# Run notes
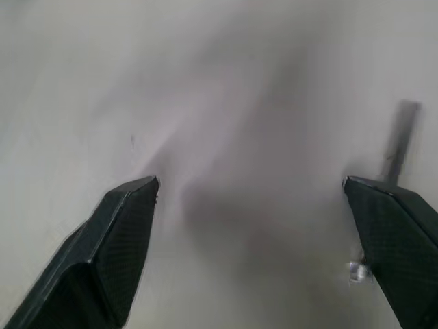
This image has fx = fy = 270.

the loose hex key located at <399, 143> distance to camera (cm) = 9.9
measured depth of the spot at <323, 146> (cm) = 10.3
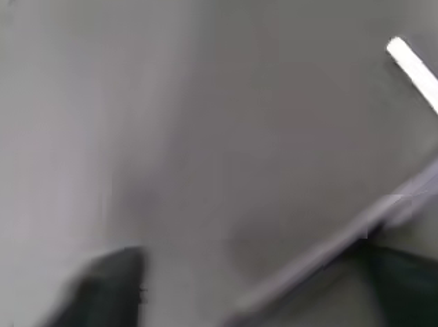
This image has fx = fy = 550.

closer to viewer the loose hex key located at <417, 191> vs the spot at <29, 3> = loose hex key located at <417, 191>
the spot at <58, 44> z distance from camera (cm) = 12.3
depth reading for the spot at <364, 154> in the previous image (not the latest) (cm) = 10.0
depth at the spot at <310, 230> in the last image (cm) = 9.9
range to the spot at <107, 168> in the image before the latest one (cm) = 11.5
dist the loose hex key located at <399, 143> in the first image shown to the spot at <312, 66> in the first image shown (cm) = 4.4
